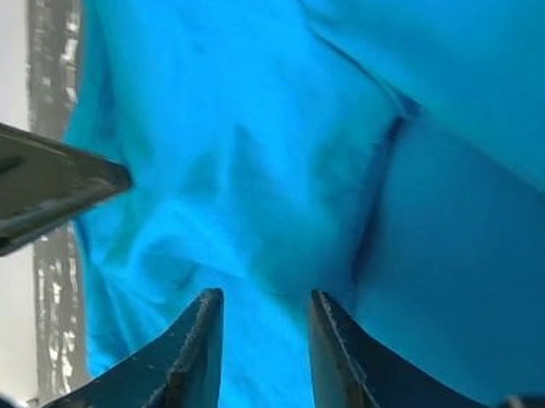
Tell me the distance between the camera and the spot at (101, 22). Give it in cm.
26.8 centimeters
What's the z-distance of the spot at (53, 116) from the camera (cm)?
39.1 centimeters
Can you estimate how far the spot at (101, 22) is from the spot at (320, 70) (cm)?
17.0 centimeters
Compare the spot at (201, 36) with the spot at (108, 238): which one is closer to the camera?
the spot at (201, 36)
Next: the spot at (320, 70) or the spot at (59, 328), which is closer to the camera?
the spot at (320, 70)
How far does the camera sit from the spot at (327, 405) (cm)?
10.3 centimeters
